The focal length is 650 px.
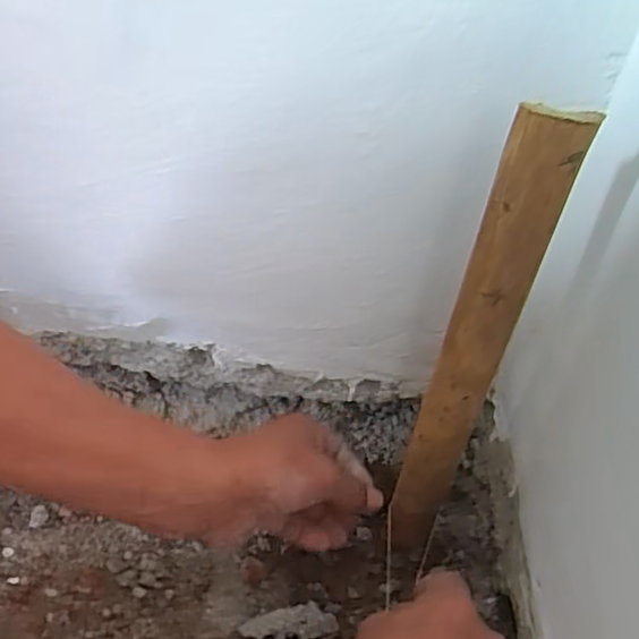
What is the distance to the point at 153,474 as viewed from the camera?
344 millimetres

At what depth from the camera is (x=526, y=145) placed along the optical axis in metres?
0.280

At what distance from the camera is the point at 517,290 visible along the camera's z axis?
329mm

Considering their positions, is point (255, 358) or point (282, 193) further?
point (255, 358)

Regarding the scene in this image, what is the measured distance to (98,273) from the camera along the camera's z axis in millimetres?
433

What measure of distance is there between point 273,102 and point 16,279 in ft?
0.711

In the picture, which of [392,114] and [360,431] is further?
[360,431]

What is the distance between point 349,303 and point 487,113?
15.4cm

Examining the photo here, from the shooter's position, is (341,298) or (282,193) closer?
(282,193)

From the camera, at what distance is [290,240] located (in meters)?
0.413

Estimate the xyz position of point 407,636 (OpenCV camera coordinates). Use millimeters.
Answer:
(44, 158, 324)

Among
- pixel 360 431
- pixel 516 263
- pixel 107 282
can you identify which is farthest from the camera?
pixel 360 431

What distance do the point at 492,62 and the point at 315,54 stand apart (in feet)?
0.302

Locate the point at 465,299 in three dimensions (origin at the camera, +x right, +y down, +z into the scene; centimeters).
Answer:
(7.6, -1.0, 33.8)

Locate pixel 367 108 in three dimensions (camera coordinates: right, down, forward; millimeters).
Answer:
(26, -116, 355)

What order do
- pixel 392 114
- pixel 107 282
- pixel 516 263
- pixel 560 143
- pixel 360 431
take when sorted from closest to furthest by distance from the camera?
pixel 560 143
pixel 516 263
pixel 392 114
pixel 107 282
pixel 360 431

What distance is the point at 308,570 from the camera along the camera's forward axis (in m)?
0.489

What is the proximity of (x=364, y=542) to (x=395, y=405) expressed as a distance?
11.4 cm

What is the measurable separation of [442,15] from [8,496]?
1.515 feet

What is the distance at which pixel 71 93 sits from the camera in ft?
1.156

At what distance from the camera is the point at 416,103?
0.353 metres

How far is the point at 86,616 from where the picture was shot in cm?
44.6

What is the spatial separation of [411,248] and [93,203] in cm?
20.0
